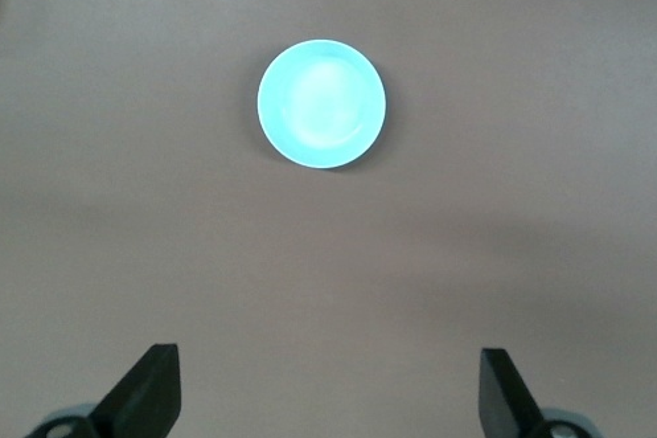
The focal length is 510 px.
The blue bowl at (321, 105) — left of the gripper or not? (Y/N)
Answer: Y
Is the blue bowl beyond where the jaws end up after a 26 inches advance along their pointing direction? (Y/N)
Answer: N
